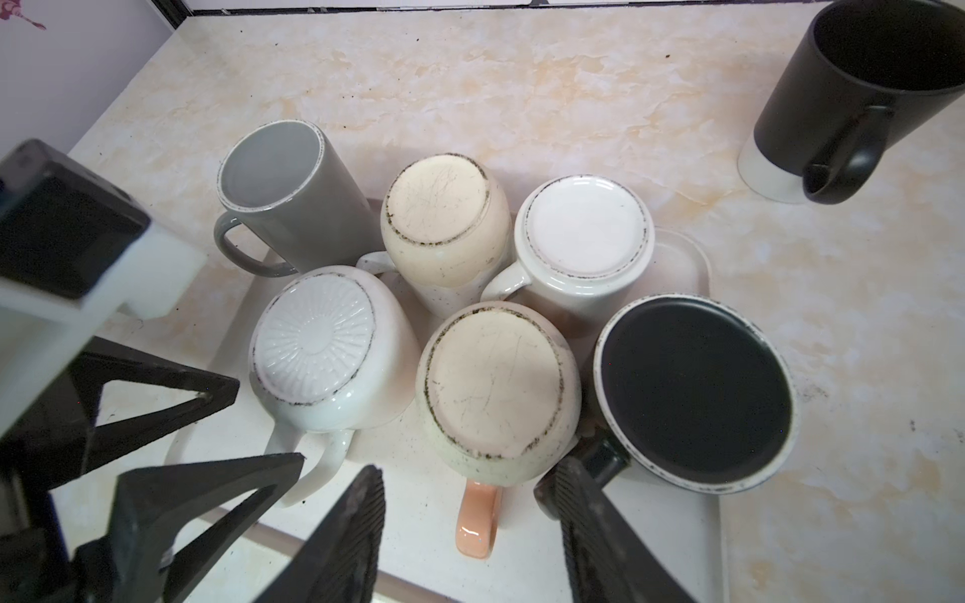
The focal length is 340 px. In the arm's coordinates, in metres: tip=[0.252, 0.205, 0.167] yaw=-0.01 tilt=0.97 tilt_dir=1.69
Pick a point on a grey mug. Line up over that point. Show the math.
Grey mug: pixel (292, 182)
Going straight down, the gripper lands at: (491, 479)
Offset right in the picture ~ -0.117 m
Offset up in the picture ~ 0.154 m
Picture right, in the arm's axes = (cos(yaw), sin(yaw)) = (cos(-0.01), sin(-0.01)) = (1.000, -0.010)
Picture up, in the arm's axes = (-sin(yaw), cos(yaw)) = (0.010, 1.000)
Move = offset right * picture right + offset up * picture up = -0.117 * (1.000, -0.010) + 0.154 * (0.010, 1.000) = (-0.115, 0.155) m
New position = tip + move = (0.252, 0.205) + (-0.115, 0.155) = (0.137, 0.360) m
Distance to move = sqrt((-0.115)**2 + 0.155**2) = 0.193 m
Lined up before moving (within 0.02 m)? 0.193 >= 0.02, so no
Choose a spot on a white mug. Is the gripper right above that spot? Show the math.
White mug: pixel (584, 230)
Going straight down, the gripper lands at: (491, 479)
Offset right in the picture ~ 0.060 m
Offset up in the picture ~ 0.123 m
Picture right, in the arm's axes = (cos(yaw), sin(yaw)) = (cos(-0.01), sin(-0.01)) = (1.000, -0.010)
Picture up, in the arm's axes = (-sin(yaw), cos(yaw)) = (0.010, 1.000)
Move = offset right * picture right + offset up * picture up = 0.060 * (1.000, -0.010) + 0.123 * (0.010, 1.000) = (0.061, 0.122) m
New position = tip + move = (0.252, 0.205) + (0.061, 0.122) = (0.313, 0.327) m
Distance to move = sqrt(0.061**2 + 0.122**2) = 0.136 m
Lined up (within 0.02 m)? 0.136 >= 0.02, so no
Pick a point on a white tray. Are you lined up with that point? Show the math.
White tray: pixel (652, 526)
Going straight down, the gripper lands at: (491, 479)
Offset right in the picture ~ 0.086 m
Offset up in the picture ~ -0.024 m
Picture right, in the arm's axes = (cos(yaw), sin(yaw)) = (cos(-0.01), sin(-0.01)) = (1.000, -0.010)
Picture up, in the arm's axes = (-sin(yaw), cos(yaw)) = (0.010, 1.000)
Move = offset right * picture right + offset up * picture up = 0.086 * (1.000, -0.010) + (-0.024) * (0.010, 1.000) = (0.086, -0.025) m
New position = tip + move = (0.252, 0.205) + (0.086, -0.025) = (0.338, 0.180) m
Distance to move = sqrt(0.086**2 + (-0.025)**2) = 0.090 m
Lined up (within 0.02 m)? 0.090 >= 0.02, so no
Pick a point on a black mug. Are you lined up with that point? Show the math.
Black mug: pixel (694, 386)
Going straight down, the gripper lands at: (491, 479)
Offset right in the picture ~ 0.090 m
Offset up in the picture ~ 0.033 m
Picture right, in the arm's axes = (cos(yaw), sin(yaw)) = (cos(-0.01), sin(-0.01)) = (1.000, -0.010)
Picture up, in the arm's axes = (-sin(yaw), cos(yaw)) = (0.010, 1.000)
Move = offset right * picture right + offset up * picture up = 0.090 * (1.000, -0.010) + 0.033 * (0.010, 1.000) = (0.090, 0.032) m
New position = tip + move = (0.252, 0.205) + (0.090, 0.032) = (0.342, 0.237) m
Distance to move = sqrt(0.090**2 + 0.032**2) = 0.096 m
Lined up (within 0.02 m)? 0.096 >= 0.02, so no
